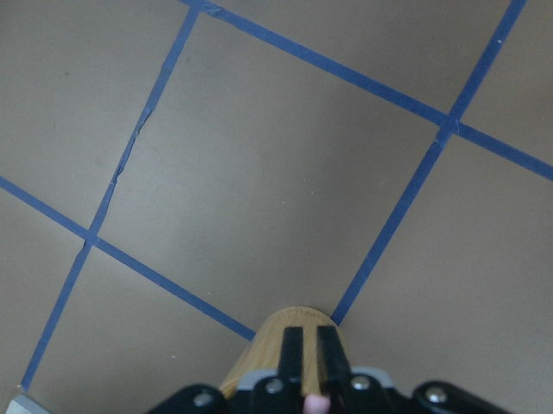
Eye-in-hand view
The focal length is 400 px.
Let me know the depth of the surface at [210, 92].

356 millimetres.

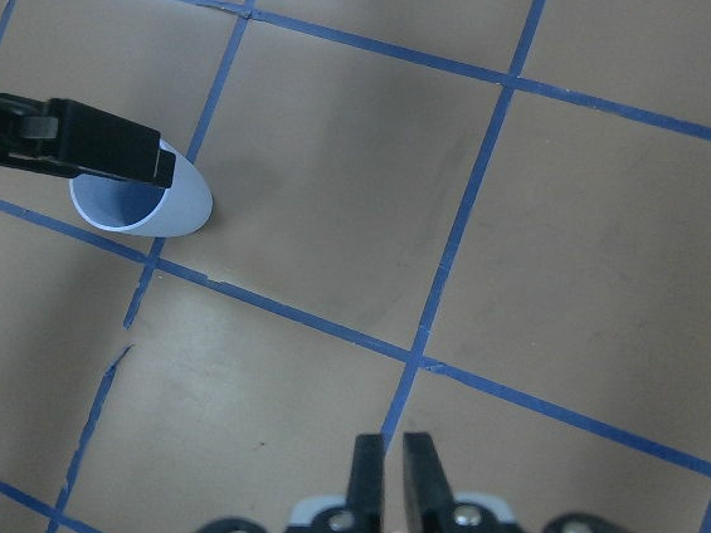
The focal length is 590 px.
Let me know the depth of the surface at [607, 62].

465 millimetres.

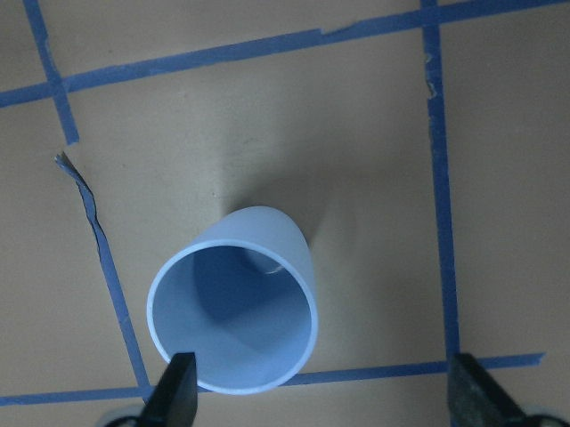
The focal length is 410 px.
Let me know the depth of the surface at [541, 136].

256 millimetres.

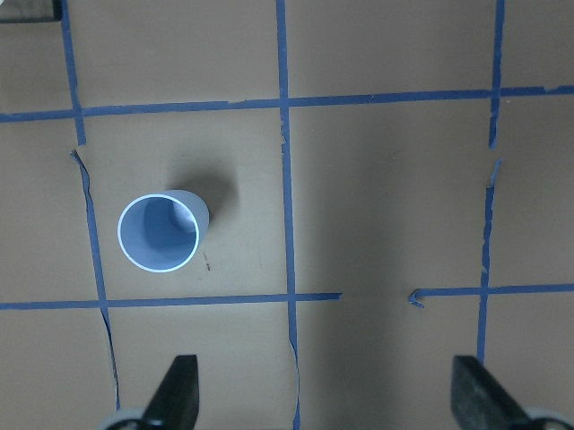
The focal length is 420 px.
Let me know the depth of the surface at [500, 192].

497 millimetres.

